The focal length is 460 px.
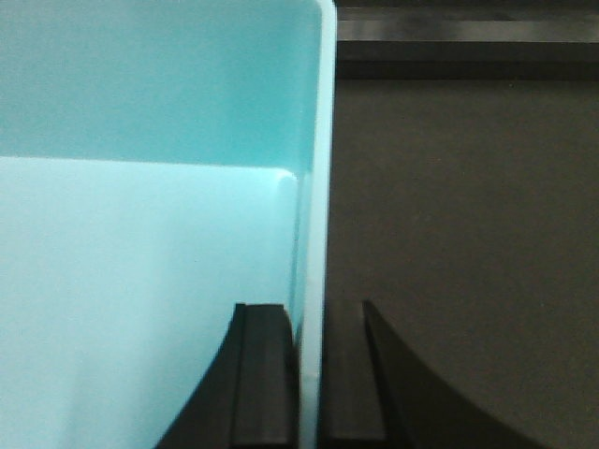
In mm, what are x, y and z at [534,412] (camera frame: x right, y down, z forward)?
(219, 190, 440)

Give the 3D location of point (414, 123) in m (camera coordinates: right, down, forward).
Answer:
(0.186, -0.136, 0.756)

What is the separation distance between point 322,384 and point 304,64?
124mm

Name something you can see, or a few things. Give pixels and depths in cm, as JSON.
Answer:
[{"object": "dark grey conveyor belt", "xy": [468, 235], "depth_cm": 61.2}]

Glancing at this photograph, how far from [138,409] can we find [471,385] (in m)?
0.380

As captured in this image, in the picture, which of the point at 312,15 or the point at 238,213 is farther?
the point at 238,213

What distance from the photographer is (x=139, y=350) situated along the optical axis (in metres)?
0.208

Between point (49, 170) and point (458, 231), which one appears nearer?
point (49, 170)

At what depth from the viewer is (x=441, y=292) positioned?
0.556 meters

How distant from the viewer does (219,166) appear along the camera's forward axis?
239mm

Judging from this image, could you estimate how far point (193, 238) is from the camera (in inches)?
8.75

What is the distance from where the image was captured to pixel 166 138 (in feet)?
0.745

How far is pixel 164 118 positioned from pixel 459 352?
1.380 ft

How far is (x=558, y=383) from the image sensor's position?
0.459m

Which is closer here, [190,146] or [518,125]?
[190,146]

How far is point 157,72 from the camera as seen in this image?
0.640 ft

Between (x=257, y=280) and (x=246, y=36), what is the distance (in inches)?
4.21

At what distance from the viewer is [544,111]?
772mm
